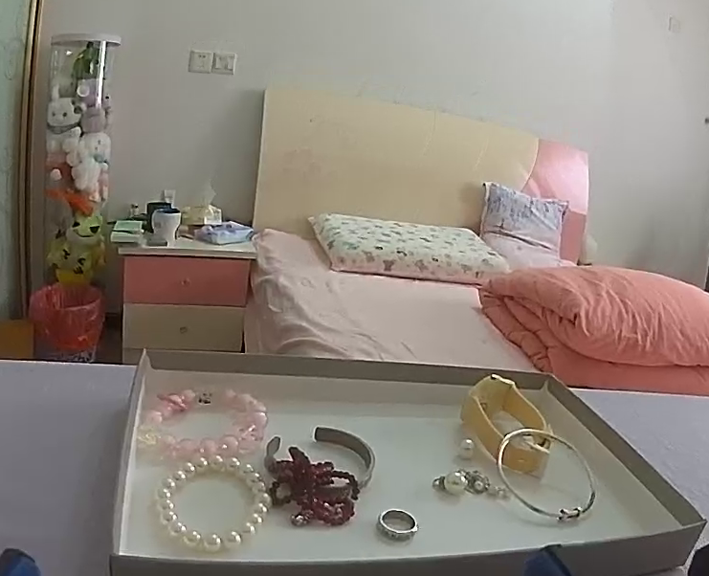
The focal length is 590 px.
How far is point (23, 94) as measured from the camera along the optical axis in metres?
1.822

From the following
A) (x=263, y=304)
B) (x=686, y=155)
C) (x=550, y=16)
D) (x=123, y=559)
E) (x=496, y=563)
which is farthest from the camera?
(x=686, y=155)

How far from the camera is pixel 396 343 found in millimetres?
1405

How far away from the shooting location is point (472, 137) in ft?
7.805

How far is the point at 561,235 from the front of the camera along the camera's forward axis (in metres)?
2.520

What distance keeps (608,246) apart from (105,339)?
7.763 feet

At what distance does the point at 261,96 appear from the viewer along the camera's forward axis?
2168mm

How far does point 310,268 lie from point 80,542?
165.5cm

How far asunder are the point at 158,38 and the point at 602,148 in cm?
202.3

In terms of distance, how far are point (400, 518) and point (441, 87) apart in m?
2.288

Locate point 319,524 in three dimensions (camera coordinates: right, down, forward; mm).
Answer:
(-17, 122, 287)

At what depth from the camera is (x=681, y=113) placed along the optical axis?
107.02 inches

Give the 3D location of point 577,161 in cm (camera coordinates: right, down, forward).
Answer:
(102.9, -61.1, 254.9)

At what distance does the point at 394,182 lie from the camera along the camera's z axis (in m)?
2.331

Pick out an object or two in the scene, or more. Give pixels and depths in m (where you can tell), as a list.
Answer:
- grey cuff (350, 446): 0.363 m
- white pearl bracelet (211, 506)
- silver ring (398, 525)
- pink bead bracelet (204, 417)
- dark red bead bracelet (314, 489)
- silver bangle (548, 487)

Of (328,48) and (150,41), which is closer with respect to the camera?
(150,41)

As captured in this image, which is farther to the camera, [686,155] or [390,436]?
[686,155]

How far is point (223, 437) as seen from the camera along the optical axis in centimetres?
33.5
